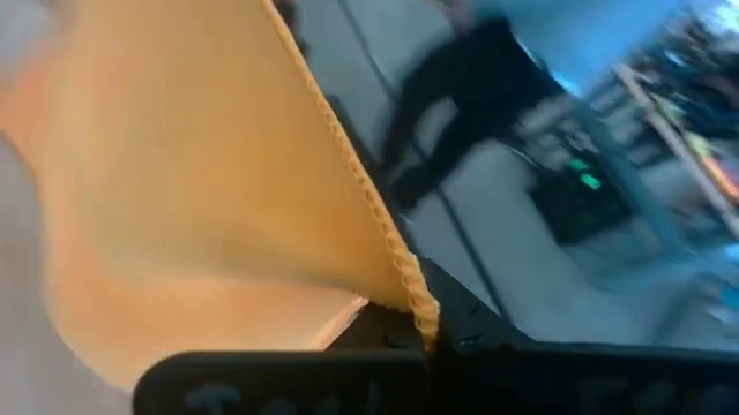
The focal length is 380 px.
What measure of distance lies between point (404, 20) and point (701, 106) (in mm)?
2060

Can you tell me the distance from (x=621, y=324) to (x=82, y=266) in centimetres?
298.0

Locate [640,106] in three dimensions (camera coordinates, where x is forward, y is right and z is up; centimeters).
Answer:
(231.6, 168.6, 64.9)

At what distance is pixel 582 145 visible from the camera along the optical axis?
2.66m

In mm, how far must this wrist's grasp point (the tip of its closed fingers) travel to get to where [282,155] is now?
68

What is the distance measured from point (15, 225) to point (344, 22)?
96.76 inches

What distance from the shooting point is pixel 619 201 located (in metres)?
2.24

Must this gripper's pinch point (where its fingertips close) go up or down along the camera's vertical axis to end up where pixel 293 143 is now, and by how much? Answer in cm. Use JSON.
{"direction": "up", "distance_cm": 4.3}

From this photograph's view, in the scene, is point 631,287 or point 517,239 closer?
point 517,239

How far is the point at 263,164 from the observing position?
148 mm

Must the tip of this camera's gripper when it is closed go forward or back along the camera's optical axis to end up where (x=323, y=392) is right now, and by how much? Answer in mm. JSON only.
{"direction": "back", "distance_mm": 74}

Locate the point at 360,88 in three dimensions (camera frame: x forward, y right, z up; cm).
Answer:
(215.7, -5.7, 70.5)

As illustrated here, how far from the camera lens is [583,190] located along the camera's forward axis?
237.7cm

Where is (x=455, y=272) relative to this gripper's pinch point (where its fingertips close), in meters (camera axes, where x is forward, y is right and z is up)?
(1.721, 0.404, -0.287)

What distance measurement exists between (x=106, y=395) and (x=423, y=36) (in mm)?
3148

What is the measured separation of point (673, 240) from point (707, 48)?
1.19 meters

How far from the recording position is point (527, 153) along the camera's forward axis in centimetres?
293.3

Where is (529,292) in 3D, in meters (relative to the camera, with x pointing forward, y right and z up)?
(2.079, 0.885, -0.458)

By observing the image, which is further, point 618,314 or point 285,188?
point 618,314

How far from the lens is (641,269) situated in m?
2.48

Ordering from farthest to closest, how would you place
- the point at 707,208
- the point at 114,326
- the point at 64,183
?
the point at 707,208, the point at 64,183, the point at 114,326

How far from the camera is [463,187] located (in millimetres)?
2239

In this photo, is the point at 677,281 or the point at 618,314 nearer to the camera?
the point at 618,314

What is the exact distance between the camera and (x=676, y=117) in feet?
7.50

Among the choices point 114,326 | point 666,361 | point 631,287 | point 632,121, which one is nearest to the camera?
point 666,361

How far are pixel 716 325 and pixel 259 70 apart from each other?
4400mm

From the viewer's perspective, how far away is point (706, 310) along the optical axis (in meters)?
3.27
